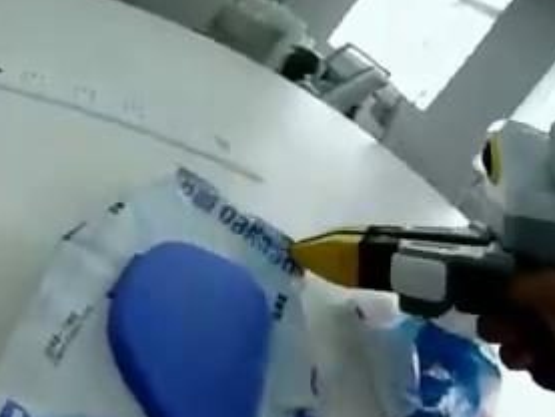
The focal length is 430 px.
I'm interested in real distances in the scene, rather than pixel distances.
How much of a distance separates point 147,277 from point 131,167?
3.91 inches

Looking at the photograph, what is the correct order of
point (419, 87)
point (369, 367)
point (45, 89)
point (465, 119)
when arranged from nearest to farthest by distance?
1. point (369, 367)
2. point (45, 89)
3. point (465, 119)
4. point (419, 87)

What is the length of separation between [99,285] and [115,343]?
0.024 meters

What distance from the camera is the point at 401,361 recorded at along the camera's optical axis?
228 mm

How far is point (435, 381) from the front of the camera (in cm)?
23.8

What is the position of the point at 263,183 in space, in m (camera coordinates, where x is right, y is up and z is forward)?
(-0.010, 0.018, 0.306)

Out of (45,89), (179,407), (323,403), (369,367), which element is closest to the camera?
(179,407)

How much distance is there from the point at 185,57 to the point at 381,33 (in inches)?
131.82

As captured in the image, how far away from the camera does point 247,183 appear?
11.49 inches

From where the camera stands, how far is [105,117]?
0.861 ft

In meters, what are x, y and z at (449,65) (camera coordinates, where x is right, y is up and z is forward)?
(1.298, 1.102, 2.833)

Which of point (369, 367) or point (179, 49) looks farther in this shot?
point (179, 49)

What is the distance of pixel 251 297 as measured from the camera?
184mm

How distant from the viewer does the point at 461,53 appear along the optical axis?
2737 millimetres

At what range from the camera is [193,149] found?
288 mm

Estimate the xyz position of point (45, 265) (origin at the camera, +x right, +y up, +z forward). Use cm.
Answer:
(-9.1, -2.0, 15.0)

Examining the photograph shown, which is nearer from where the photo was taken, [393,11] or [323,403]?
[323,403]

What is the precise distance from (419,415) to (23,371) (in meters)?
0.202

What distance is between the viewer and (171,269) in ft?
0.536

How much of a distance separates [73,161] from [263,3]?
0.949 m

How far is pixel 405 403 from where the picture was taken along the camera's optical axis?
0.682ft

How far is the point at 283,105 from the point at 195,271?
36.0 centimetres

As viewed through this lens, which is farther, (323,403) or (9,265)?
(323,403)
